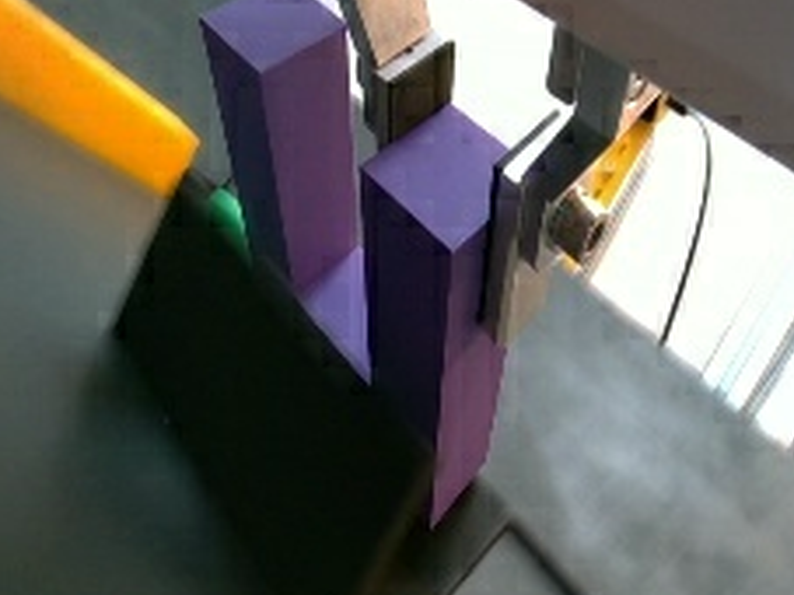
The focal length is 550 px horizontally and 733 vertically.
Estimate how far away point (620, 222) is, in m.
0.552
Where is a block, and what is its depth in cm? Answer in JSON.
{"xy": [278, 54], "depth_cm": 14.7}
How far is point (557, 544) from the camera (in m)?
0.345
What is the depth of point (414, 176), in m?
0.124
